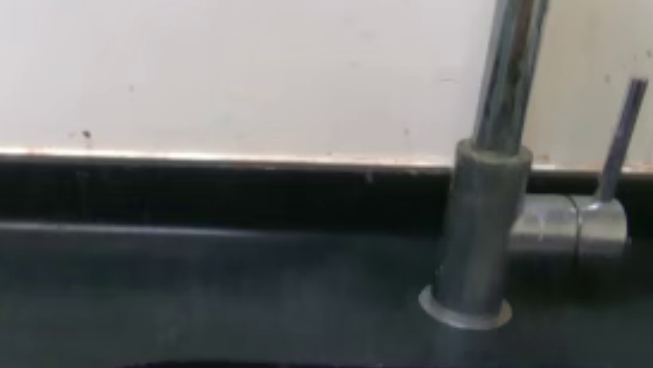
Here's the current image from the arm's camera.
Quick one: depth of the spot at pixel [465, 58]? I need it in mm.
Estimated at 490 millimetres.
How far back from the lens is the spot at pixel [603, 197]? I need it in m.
0.427 metres or so.
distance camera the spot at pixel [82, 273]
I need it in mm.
438 millimetres.
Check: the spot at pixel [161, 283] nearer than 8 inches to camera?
no
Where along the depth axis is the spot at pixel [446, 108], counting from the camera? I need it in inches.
The spot at pixel [446, 108] sits about 19.7 inches away.
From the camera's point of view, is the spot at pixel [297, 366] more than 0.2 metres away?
yes
